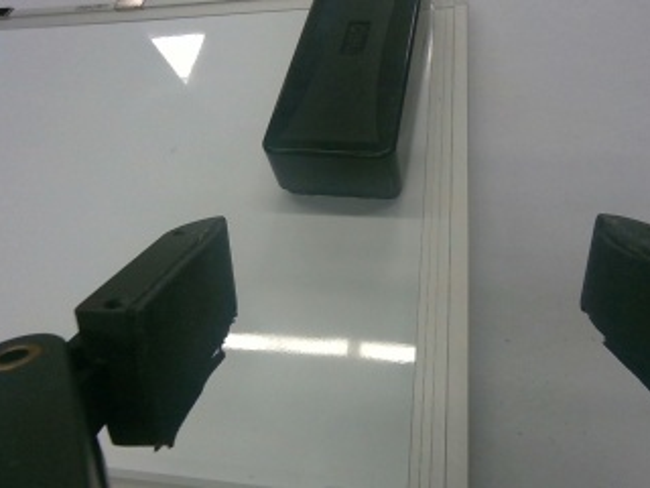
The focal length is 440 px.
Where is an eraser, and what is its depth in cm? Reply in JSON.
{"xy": [348, 92], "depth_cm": 16.9}
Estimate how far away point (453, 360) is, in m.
0.14
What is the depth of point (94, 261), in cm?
18.5
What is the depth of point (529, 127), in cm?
19.9
